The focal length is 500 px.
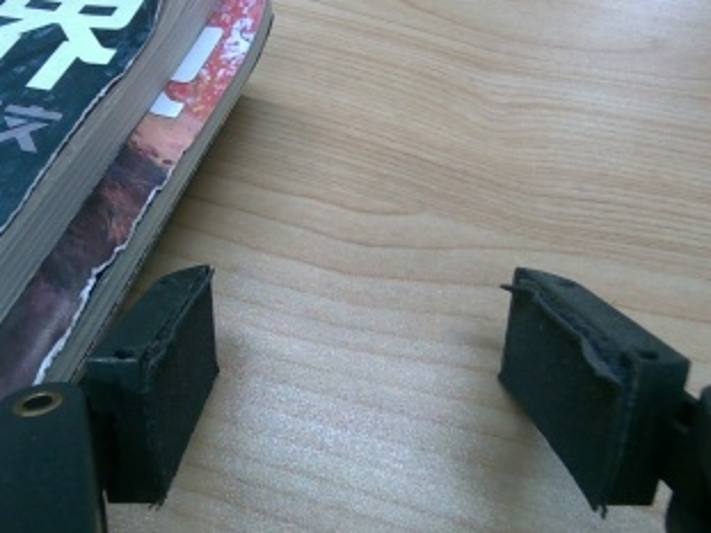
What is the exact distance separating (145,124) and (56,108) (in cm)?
1.8

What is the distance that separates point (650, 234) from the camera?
0.432 feet

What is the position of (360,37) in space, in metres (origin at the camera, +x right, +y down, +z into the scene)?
(0.001, -0.076, 0.165)

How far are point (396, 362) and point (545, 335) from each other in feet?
0.123

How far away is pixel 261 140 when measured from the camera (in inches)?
5.48

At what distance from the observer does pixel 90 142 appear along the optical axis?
9.3 centimetres

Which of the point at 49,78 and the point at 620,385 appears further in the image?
the point at 49,78

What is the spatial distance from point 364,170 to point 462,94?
0.142 feet

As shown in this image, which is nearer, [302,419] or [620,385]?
[620,385]

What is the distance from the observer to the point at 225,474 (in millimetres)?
95

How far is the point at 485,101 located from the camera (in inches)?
6.01

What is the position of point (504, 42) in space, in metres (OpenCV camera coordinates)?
(0.049, -0.074, 0.168)

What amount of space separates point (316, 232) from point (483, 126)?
6.1 cm

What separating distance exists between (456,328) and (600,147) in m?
0.074

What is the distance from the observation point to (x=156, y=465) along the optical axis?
64 millimetres

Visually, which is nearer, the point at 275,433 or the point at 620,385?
the point at 620,385

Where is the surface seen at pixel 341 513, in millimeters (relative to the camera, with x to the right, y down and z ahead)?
(-3, 47, 94)

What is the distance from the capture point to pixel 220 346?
108 millimetres

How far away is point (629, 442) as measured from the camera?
2.60 inches

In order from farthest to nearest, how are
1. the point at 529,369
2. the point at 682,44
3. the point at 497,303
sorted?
the point at 682,44
the point at 497,303
the point at 529,369

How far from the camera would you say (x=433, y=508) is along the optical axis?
3.75 inches

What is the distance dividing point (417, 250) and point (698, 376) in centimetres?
6.7

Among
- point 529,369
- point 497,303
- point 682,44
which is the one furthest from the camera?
point 682,44
